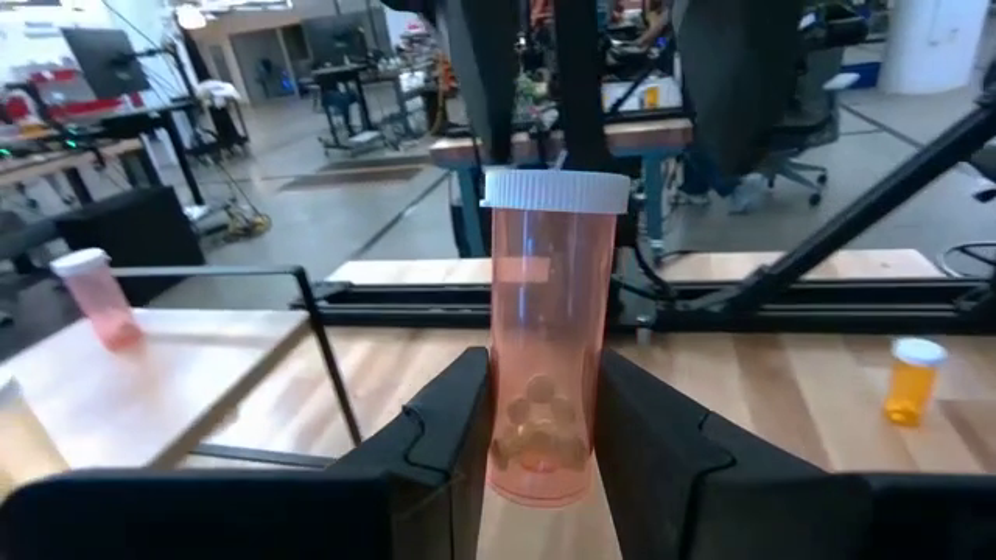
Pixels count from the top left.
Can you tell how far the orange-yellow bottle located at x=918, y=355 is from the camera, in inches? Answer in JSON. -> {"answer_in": 13.4}
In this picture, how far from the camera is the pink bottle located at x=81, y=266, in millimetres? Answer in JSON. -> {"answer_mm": 309}
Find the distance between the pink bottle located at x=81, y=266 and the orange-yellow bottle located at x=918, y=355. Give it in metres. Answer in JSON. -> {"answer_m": 0.550}
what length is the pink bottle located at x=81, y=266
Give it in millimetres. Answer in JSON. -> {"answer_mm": 67}
